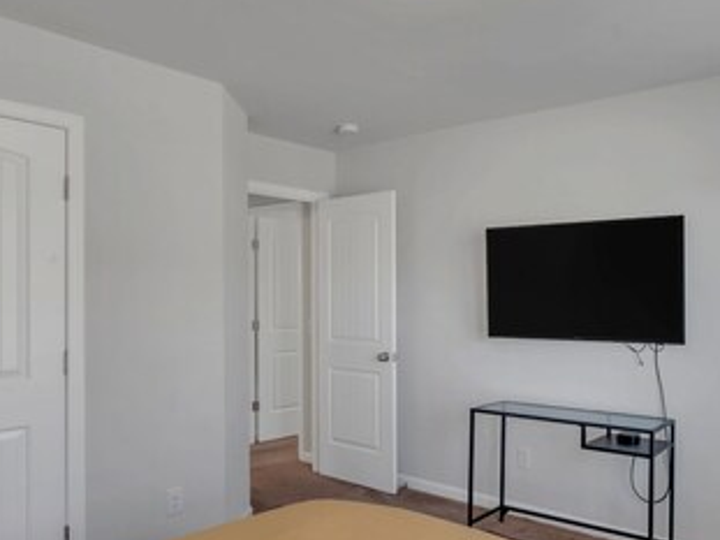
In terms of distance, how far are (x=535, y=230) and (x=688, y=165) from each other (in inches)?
34.7

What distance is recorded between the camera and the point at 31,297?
9.37 feet

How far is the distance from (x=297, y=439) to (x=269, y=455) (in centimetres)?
62

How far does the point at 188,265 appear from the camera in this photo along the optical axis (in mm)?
3382

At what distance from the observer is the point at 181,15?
2.75 m

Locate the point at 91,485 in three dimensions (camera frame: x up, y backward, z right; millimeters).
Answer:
(-969, -2976, -1167)

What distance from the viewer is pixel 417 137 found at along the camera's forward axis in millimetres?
4440

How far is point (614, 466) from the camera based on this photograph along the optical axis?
3.33 metres

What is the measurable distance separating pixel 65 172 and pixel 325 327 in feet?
7.26

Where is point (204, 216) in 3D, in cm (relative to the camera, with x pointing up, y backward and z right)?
(25, -344, -76)

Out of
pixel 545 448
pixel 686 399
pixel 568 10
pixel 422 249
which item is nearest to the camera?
pixel 568 10

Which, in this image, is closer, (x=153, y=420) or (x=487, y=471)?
(x=153, y=420)

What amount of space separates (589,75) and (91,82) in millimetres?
2308

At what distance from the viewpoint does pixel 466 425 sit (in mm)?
4077

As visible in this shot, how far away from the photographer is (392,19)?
267 cm

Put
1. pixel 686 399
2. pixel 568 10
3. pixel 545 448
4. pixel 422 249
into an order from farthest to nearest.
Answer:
pixel 422 249, pixel 545 448, pixel 686 399, pixel 568 10

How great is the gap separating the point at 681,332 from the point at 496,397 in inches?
49.8

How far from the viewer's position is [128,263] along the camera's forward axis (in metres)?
3.17

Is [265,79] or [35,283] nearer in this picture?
[35,283]

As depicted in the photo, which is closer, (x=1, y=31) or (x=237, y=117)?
(x=1, y=31)

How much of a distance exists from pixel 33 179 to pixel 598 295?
270 centimetres

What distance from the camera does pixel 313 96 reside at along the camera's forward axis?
365 centimetres

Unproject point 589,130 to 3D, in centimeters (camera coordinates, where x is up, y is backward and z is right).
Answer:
(77, -354, 130)
